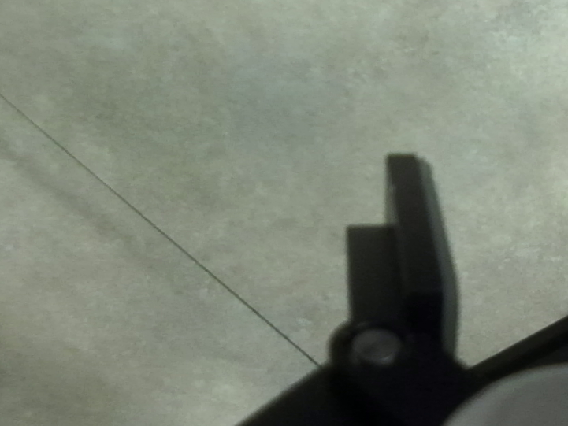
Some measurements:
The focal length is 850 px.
Question: What's the length of the vector from pixel <435, 211> to pixel <453, 167>? (Unit: metres) Return JSON.
Answer: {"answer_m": 0.156}

Question: Out of pixel <435, 211> and pixel <566, 58>, which one is the farther away? Return JSON.
Answer: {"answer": "pixel <566, 58>"}

Question: Pixel <468, 278> vs pixel <567, 10>: is the first one nearer the camera? Return JSON.
Answer: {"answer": false}

Question: If I'm looking through this camera, how far away is pixel <95, 372>? (Unit: metres) Return JSON.
Answer: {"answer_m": 0.342}

Question: How far would I have to move to get from pixel <566, 58> to pixel <228, 341> in a straight line? (Unit: metres) Return JSON.
Answer: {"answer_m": 0.163}

Question: Say the depth of pixel <453, 167>. (Unit: metres) Return JSON.
Answer: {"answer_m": 0.278}

